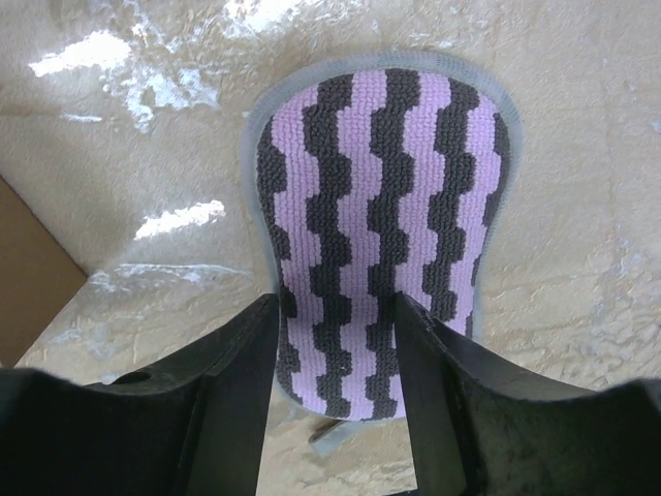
pixel <46, 51> range from camera = 4.8 inches
measured depth of pixel <148, 90> = 5.0 inches
pixel <545, 79> distance from viewpoint = 5.3 inches
measured depth of pixel <380, 21> = 4.8 inches
distance from pixel <46, 51> to pixel <44, 91> = 0.5 inches
distance from camera to pixel <44, 91> = 5.0 inches
